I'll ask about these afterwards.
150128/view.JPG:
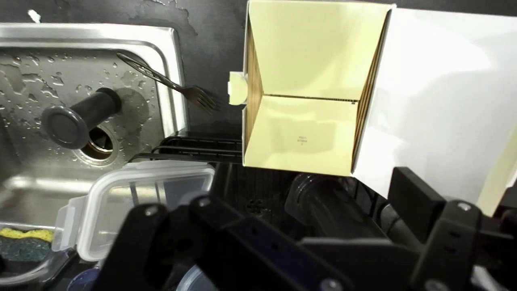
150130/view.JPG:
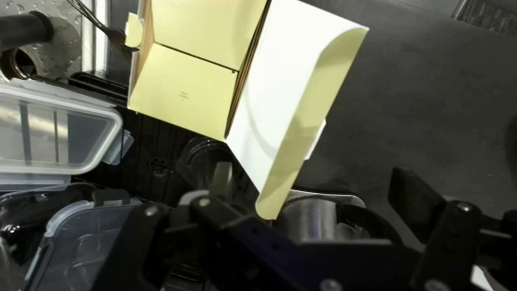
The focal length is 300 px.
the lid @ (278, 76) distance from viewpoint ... 21.5 centimetres
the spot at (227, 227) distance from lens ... 9.5 centimetres
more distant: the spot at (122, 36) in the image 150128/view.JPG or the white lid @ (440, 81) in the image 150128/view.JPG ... the spot at (122, 36) in the image 150128/view.JPG
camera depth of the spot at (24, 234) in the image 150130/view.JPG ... 40.6 centimetres
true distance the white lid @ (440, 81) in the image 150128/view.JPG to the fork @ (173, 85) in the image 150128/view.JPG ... 33.6 centimetres
